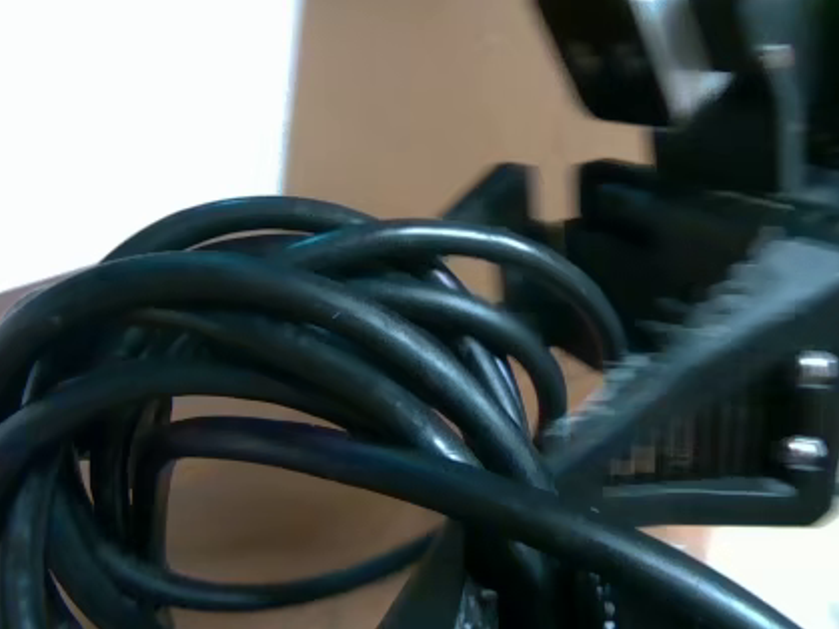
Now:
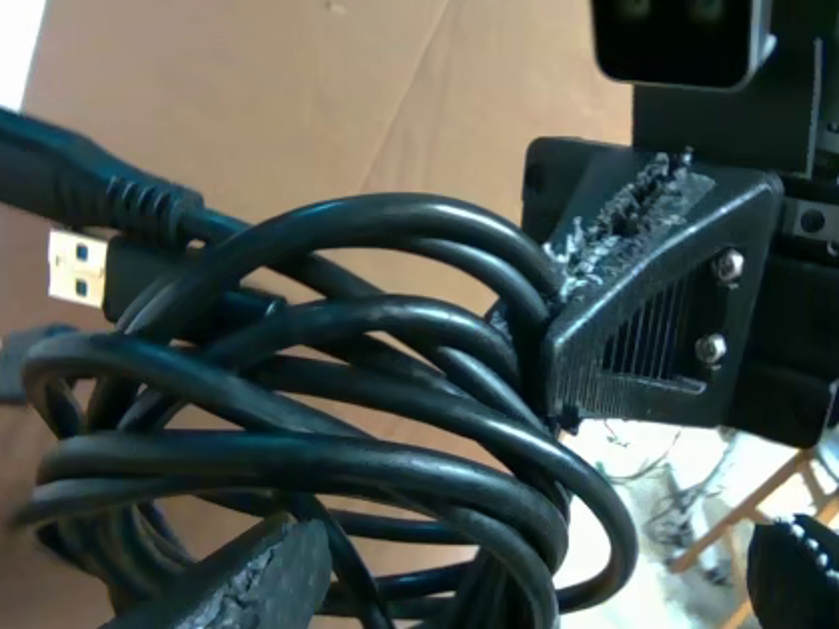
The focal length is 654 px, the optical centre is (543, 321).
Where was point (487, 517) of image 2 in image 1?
moved
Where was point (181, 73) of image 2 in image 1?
[379, 118]
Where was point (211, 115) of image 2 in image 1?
[403, 148]
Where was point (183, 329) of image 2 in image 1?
moved
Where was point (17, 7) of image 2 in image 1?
[268, 91]
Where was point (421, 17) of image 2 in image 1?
hidden
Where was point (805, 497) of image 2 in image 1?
out of view
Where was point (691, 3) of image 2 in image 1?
moved
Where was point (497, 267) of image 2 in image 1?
moved
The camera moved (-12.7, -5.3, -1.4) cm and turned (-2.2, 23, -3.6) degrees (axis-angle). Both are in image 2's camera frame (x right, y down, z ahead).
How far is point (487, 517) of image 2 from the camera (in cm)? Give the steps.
In image 1: it moved, so can't triangulate
Depth by eye ≈ 10.6 cm
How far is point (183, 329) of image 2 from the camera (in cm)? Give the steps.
In image 1: it moved, so can't triangulate
Depth by eye ≈ 10.3 cm
